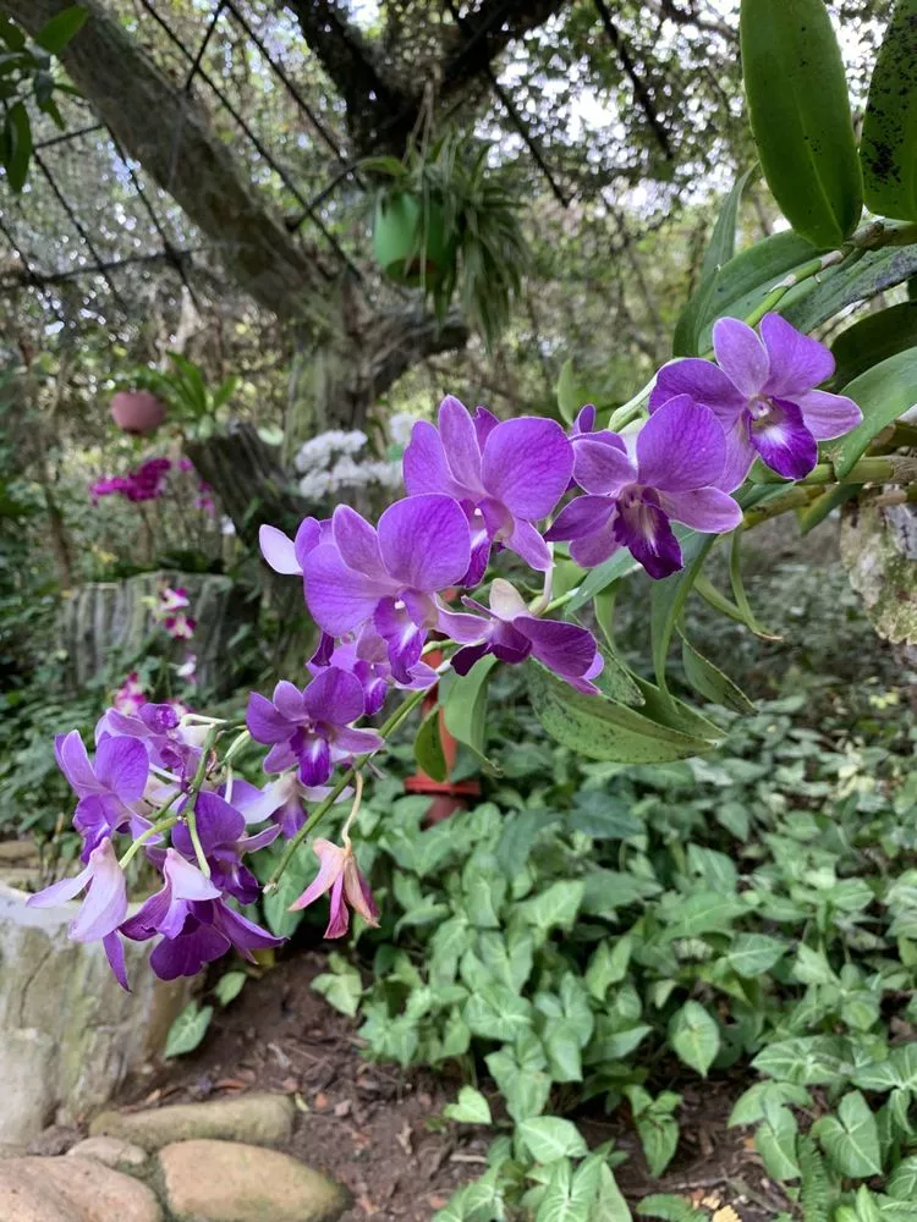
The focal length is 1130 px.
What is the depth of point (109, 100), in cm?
183.8
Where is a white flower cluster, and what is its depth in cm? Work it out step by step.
Position in the image: (342, 463)
Edge pixels: (302, 474), (406, 442)
Span in pixels = sqrt((406 - 302)**2 + (474 - 442)**2) = 109 px
True span ~ 18.5 cm
Distance from the camera = focal length * true span / span in pixels = 1130 * 18.5 / 109 = 191.8 cm
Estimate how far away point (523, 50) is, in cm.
200.6
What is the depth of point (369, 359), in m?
2.19
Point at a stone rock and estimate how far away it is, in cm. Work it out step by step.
Position in the image: (204, 1121)
Edge pixels: (89, 1128), (295, 1113)
Span in pixels = sqrt((295 - 89)**2 + (1128 - 1113)**2) = 207 px
True span ~ 24.4 cm
Distance from the camera = focal length * true span / span in pixels = 1130 * 24.4 / 207 = 133.2 cm
